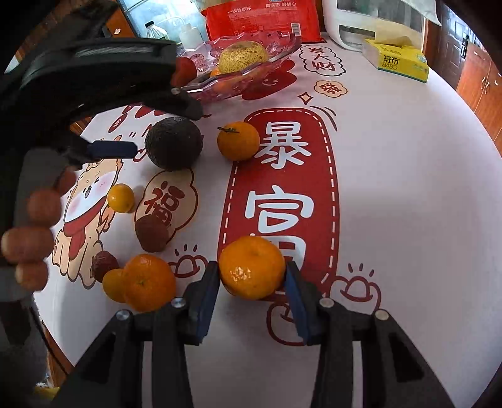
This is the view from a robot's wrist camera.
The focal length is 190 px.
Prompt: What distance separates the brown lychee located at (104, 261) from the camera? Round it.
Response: 5 in

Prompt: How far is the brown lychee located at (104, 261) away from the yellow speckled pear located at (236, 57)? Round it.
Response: 10 in

